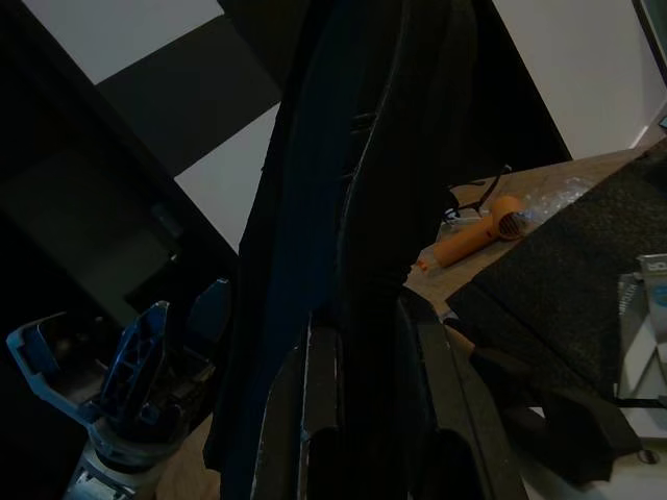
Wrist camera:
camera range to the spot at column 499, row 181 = 64.2 cm.
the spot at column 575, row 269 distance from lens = 28.3 cm.
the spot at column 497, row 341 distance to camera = 29.1 cm.
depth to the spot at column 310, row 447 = 6.4 cm.
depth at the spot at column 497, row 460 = 6.2 cm.
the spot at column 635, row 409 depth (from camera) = 22.5 cm.
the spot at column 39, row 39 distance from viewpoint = 79.4 cm.
